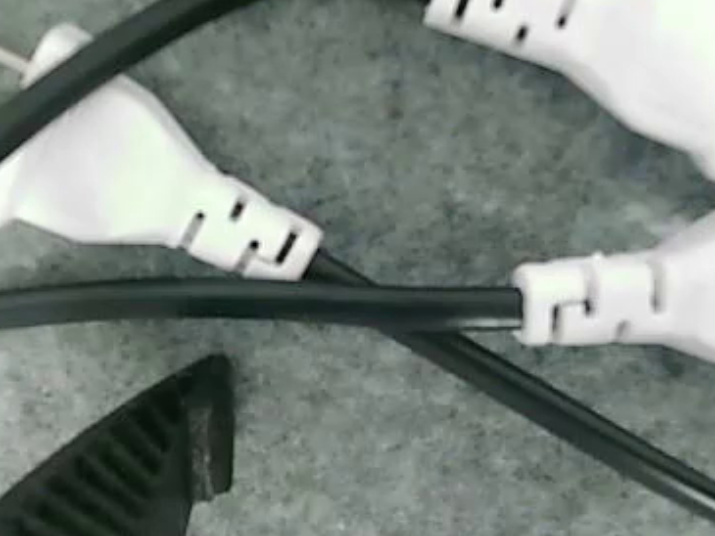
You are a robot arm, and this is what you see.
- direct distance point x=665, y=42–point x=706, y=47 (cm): 0.4
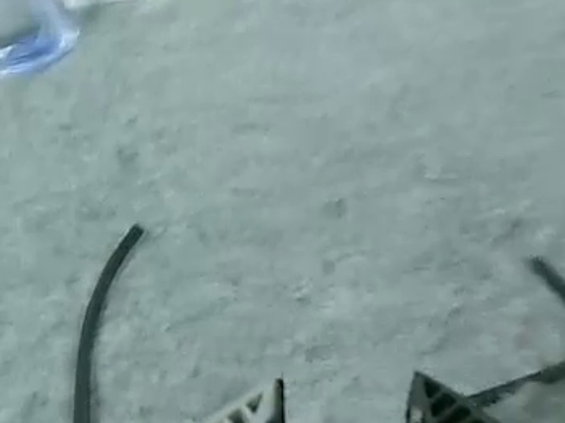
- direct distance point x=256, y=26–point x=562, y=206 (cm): 21.2
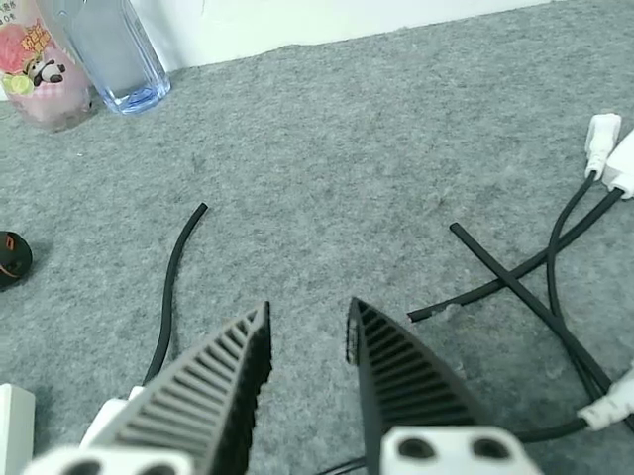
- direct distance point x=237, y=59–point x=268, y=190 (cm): 20.0
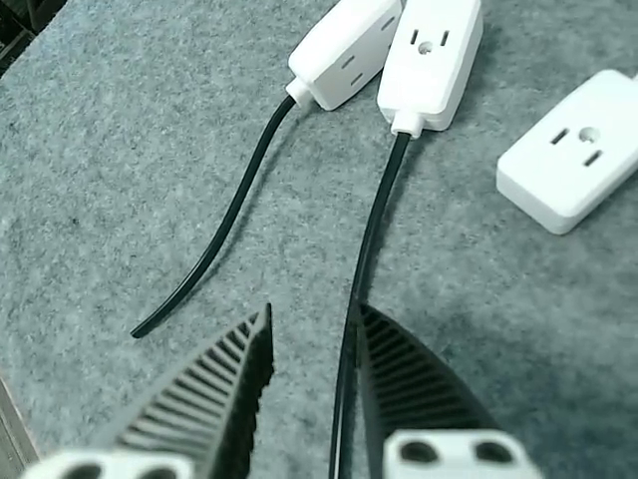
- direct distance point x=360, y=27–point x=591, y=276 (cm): 12.4
